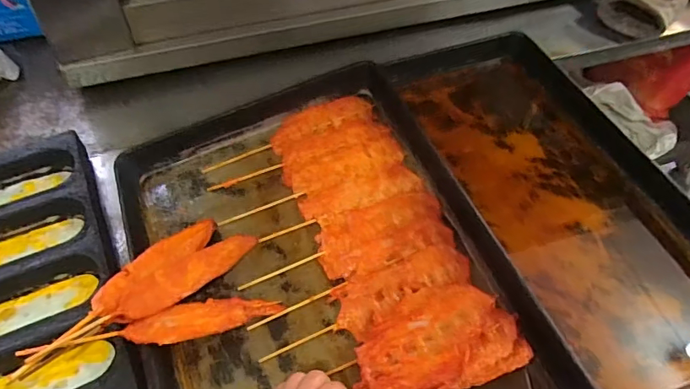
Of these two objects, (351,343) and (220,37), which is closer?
(351,343)

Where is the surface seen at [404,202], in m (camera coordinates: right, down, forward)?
(0.076, 0.010, 0.632)

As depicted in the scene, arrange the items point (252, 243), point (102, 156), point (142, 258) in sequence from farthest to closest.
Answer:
point (102, 156) > point (252, 243) > point (142, 258)

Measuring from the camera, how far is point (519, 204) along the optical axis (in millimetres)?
715

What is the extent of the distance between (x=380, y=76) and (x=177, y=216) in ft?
1.120

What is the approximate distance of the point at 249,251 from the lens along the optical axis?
0.619 metres

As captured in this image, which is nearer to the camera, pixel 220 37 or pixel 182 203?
pixel 182 203

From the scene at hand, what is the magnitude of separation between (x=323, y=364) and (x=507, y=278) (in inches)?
8.80

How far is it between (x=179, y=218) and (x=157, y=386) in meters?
0.236

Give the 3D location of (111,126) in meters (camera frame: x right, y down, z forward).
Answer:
(-0.406, -0.118, 0.832)

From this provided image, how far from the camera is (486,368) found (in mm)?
488

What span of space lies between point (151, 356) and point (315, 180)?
29.8 cm

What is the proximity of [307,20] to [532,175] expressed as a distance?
53.6 cm

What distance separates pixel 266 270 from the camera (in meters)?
0.610

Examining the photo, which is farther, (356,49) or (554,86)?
(356,49)

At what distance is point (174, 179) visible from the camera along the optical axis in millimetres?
696

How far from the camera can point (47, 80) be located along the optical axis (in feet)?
2.983

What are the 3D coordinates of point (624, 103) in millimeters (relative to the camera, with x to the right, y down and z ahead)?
(822, -267, 1509)

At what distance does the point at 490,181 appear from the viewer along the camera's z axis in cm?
73.6

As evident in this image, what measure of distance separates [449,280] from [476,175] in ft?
0.753

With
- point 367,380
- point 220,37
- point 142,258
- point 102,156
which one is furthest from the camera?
point 220,37

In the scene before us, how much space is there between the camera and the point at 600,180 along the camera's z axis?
28.66 inches

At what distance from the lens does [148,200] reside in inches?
26.69
